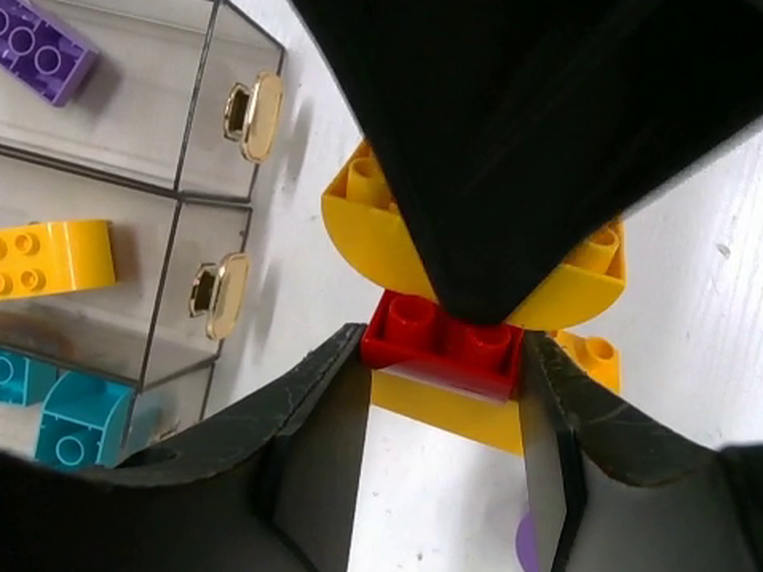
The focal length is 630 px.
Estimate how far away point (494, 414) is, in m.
0.150
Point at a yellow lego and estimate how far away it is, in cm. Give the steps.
Location: (58, 256)
Opposite edges: (39, 224), (47, 294)
Size in pixels = sqrt((47 - 39)^2 + (294 - 224)^2) = 70 px
Physical size ≈ 3.1 cm
Depth = focal length * physical size / size in pixels = 630 * 3.1 / 70 = 27.9 cm
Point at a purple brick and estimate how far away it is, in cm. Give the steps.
Location: (23, 37)
Opposite edges: (5, 67), (44, 13)
Size in pixels = sqrt((44 - 5)^2 + (67 - 13)^2) = 67 px
Physical size ≈ 3.2 cm
Depth = focal length * physical size / size in pixels = 630 * 3.2 / 67 = 30.1 cm
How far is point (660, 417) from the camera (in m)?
0.291
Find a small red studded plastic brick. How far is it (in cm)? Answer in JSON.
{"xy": [414, 341], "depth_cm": 12.3}
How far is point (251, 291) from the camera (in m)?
0.307
